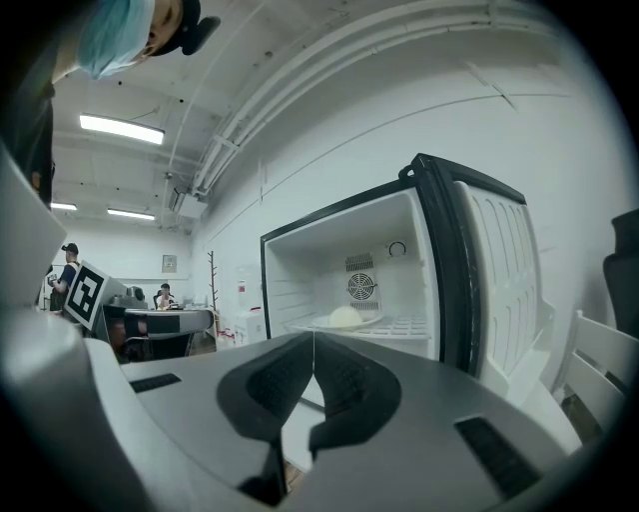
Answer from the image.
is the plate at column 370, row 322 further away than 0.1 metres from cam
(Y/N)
Y
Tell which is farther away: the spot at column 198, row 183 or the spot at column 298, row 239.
the spot at column 198, row 183
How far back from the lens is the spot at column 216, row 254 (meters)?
2.31 metres
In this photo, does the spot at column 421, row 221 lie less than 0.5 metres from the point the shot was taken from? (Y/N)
Y
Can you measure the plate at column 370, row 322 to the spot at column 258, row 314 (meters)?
1.23 metres
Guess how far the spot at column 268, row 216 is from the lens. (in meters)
1.51 metres
